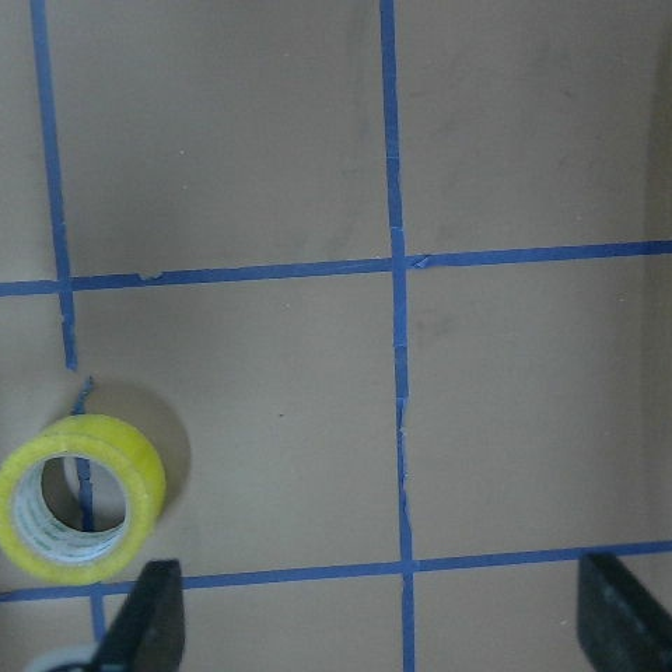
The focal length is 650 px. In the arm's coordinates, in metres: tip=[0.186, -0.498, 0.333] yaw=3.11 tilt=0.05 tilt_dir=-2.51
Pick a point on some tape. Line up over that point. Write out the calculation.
Tape: at (59, 553)
Spot straight below the gripper: (330, 383)
Error right in the picture ~ -0.195 m
Error up in the picture ~ -0.111 m
Picture right, in the arm's axes = (cos(yaw), sin(yaw)) = (cos(3.11), sin(3.11)) = (-1.000, 0.032)
Picture up, in the arm's axes = (-sin(yaw), cos(yaw)) = (-0.032, -1.000)
Move = error right * picture right + error up * picture up = -0.195 * (-1.000, 0.032) + (-0.111) * (-0.032, -1.000) = (0.199, 0.105) m
Target = tip + move = (0.186, -0.498) + (0.199, 0.105) = (0.385, -0.393) m
Distance to move = sqrt(0.199**2 + 0.105**2) = 0.225 m
Already lined up (within 0.02 m)? 0.225 >= 0.02, so no
